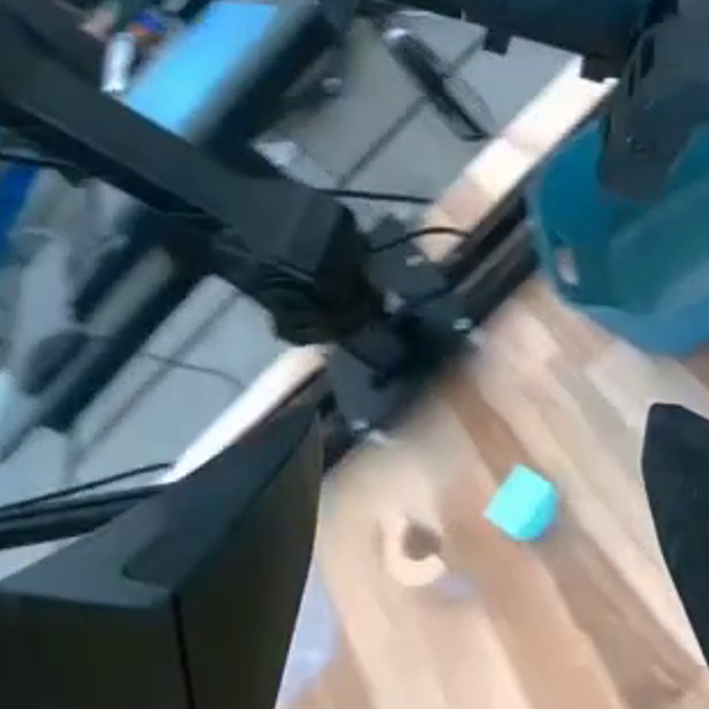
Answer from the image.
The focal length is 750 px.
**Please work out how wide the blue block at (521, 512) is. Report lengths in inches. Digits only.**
1.3

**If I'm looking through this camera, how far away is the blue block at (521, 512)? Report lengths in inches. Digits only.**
16.4

